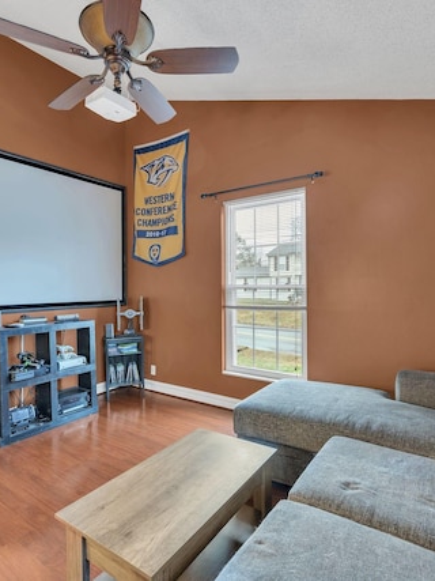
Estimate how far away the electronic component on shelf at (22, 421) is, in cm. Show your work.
Edge pixels: (33, 405), (12, 433)
Real size ≈ 31.7 cm
Apparent size = √((33 - 12)² + (433 - 405)²) = 35 px
Focal length ≈ 360 px
Depth = focal length × real size / apparent size = 360 × 31.7 / 35 = 326.1 cm
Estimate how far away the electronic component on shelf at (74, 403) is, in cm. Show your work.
Edge pixels: (58, 401), (90, 401)
Real size ≈ 32.2 cm
Apparent size = 90 - 58 = 32 px
Depth = focal length × real size / apparent size = 360 × 32.2 / 32 = 362.3 cm
